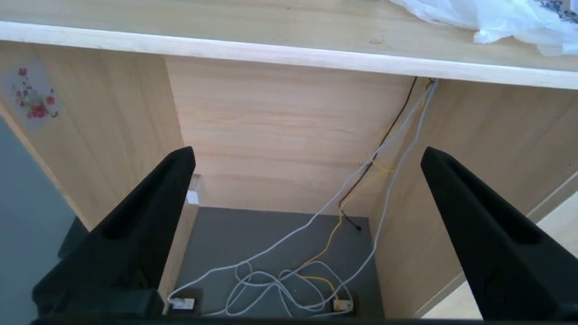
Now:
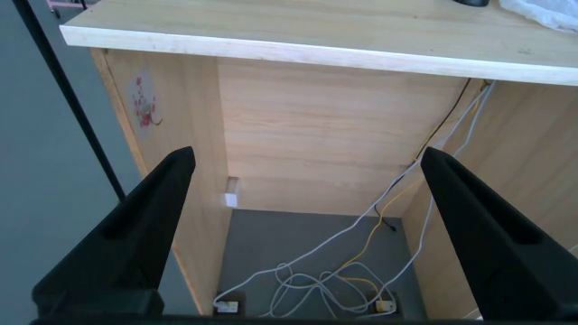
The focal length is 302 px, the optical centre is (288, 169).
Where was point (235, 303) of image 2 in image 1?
[191, 300]
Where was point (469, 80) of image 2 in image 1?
[415, 79]
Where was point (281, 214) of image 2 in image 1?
[246, 212]
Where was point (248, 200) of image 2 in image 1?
[210, 198]
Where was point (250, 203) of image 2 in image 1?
[212, 200]
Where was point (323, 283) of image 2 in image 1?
[282, 281]
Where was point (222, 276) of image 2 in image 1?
[181, 273]
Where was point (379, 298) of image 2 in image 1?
[335, 296]
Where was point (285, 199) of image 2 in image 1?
[249, 197]
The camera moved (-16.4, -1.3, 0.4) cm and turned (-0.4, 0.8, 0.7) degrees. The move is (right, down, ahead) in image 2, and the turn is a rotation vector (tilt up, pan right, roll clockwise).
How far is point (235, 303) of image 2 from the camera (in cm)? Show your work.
Same point in image 1: (191, 300)
Lens distortion: small
Without the rotation = (191, 300) rotated by (0.4, -0.8, -0.7) degrees = (188, 299)
Shift in x = 188 - 235 = -47 px
Pixels from centre = 188 - 288 = -100 px
Depth = (focal length * move right - pixels from centre * move ahead) / shift = (302 * (-16.4) - (-100) * 0.4) / (-47) = (-4952.8 - (-40)) / (-47) = -4912.8 / (-47) = 104.5 cm
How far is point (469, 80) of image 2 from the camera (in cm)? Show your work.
Same point in image 1: (415, 79)
Lens distortion: small
Without the rotation = (415, 79) rotated by (0.4, -0.8, -0.7) degrees = (409, 76)
Shift in x = 409 - 469 = -60 px
Pixels from centre = 409 - 288 = 121 px
Depth = (focal length * move right - pixels from centre * move ahead) / shift = (302 * (-16.4) - 121 * 0.4) / (-60) = (-4952.8 - 48.4) / (-60) = -5001.2 / (-60) = 83.4 cm
